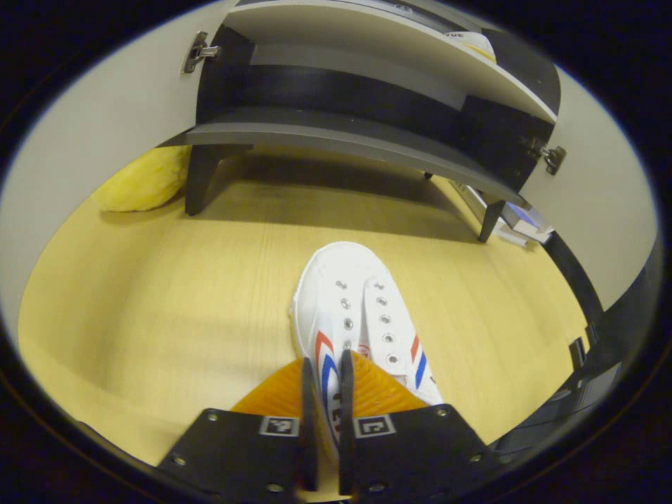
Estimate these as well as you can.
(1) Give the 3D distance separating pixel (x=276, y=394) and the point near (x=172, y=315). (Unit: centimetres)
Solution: 13.7
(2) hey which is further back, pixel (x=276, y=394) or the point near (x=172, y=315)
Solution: point near (x=172, y=315)
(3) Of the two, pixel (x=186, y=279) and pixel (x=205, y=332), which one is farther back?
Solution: pixel (x=186, y=279)
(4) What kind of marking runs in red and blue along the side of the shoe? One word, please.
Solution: Stripes
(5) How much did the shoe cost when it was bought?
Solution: The photo can't tell us what the shoe cost.
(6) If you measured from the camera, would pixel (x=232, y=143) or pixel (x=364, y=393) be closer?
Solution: pixel (x=364, y=393)
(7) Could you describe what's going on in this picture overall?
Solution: A gripper with orange and black jaws is holding or reaching for a white sneaker on a pale wood-look surface. Behind it stands a small dark cabinet with its light-coloured doors swung open and an empty-looking lower shelf. Something yellow sits off to the left, and a few small items are over on the right.
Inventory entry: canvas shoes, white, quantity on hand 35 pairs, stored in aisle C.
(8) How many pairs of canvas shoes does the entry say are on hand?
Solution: 35 pairs
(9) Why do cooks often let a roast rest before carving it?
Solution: Resting lets the juices settle back through the meat, so less runs out when it's cut.
